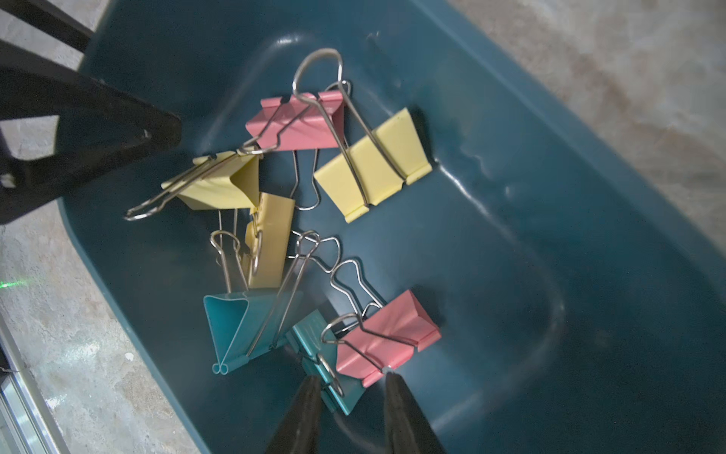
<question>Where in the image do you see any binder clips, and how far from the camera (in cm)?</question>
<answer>(270,235), 14.5 centimetres</answer>
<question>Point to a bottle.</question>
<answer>I can't find the bottle in this picture.</answer>
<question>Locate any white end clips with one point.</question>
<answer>I don't see the white end clips anywhere in the frame.</answer>
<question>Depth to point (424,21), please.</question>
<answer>7.2 centimetres.</answer>
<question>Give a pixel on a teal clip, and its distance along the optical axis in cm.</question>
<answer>(341,396), 13.5 centimetres</answer>
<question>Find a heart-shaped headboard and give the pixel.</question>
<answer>I can't tell, because I don't see any heart-shaped headboard.</answer>
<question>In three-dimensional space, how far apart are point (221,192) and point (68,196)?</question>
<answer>6.7 centimetres.</answer>
